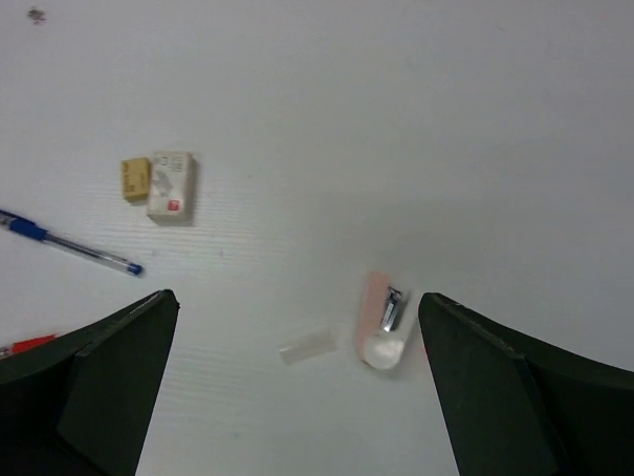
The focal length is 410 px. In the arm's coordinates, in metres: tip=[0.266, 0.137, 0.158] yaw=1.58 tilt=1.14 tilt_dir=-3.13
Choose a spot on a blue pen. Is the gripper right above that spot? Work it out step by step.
Blue pen: at (22, 226)
Where the gripper would land: (303, 332)
Offset right in the picture ≈ -0.220 m
Offset up in the picture ≈ 0.081 m
Picture right, in the arm's axes = (cos(yaw), sin(yaw)) = (cos(1.58), sin(1.58)) = (-0.009, 1.000)
Picture up, in the arm's axes = (-sin(yaw), cos(yaw)) = (-1.000, -0.009)
Move = offset right · picture right + offset up · picture up = -0.220 · (-0.009, 1.000) + 0.081 · (-1.000, -0.009) = (-0.079, -0.221) m
Goal = tip + move = (0.266, 0.137) + (-0.079, -0.221) = (0.187, -0.084) m
Length of the move = √((-0.079)² + (-0.221)²) = 0.235 m
Lined up (within 0.02 m)? 0.235 ≥ 0.02, so no
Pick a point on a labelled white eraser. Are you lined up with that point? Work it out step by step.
Labelled white eraser: at (174, 167)
Where the gripper would land: (303, 332)
Offset right in the picture ≈ -0.100 m
Offset up in the picture ≈ 0.126 m
Picture right, in the arm's axes = (cos(yaw), sin(yaw)) = (cos(1.58), sin(1.58)) = (-0.009, 1.000)
Picture up, in the arm's axes = (-sin(yaw), cos(yaw)) = (-1.000, -0.009)
Move = offset right · picture right + offset up · picture up = -0.100 · (-0.009, 1.000) + 0.126 · (-1.000, -0.009) = (-0.125, -0.101) m
Goal = tip + move = (0.266, 0.137) + (-0.125, -0.101) = (0.141, 0.036) m
Length of the move = √((-0.125)² + (-0.101)²) = 0.161 m
Lined up (within 0.02 m)? 0.161 ≥ 0.02, so no
